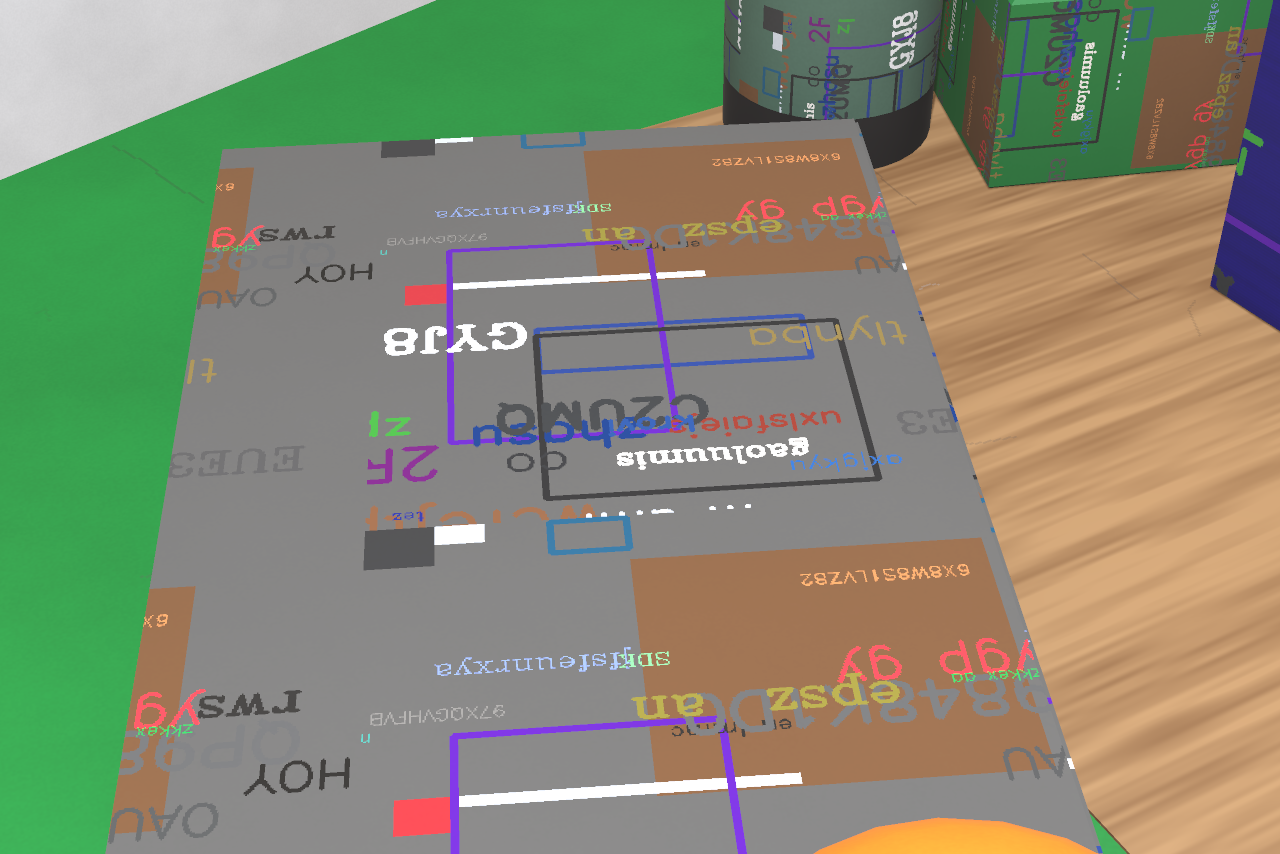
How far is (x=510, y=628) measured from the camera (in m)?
0.32

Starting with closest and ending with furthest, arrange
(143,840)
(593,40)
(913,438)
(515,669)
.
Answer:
(143,840) → (515,669) → (913,438) → (593,40)

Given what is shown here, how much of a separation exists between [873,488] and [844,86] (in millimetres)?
141

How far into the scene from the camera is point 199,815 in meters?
0.29

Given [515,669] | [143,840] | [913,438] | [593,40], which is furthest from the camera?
[593,40]

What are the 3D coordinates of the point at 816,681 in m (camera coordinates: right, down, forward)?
(0.028, 0.041, 0.307)

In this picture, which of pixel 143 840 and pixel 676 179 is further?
pixel 676 179

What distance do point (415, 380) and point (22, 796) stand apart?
105 mm

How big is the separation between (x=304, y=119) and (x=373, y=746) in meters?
0.24

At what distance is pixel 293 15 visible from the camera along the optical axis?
77.8 centimetres

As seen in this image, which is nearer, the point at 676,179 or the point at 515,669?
the point at 515,669

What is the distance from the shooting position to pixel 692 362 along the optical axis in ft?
1.22

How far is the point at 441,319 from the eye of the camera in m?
0.39

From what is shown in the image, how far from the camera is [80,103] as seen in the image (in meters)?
0.73

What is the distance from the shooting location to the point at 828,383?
36.8cm

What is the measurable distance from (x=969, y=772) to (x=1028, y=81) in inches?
8.05

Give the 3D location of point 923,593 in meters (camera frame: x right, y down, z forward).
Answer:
(0.048, 0.028, 0.323)

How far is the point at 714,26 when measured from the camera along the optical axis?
0.53 m

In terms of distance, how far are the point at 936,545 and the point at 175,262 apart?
200 mm

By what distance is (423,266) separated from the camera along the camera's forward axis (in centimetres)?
39.9

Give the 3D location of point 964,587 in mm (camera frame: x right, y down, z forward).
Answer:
(55, 27, 324)

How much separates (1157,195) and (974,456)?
112 mm
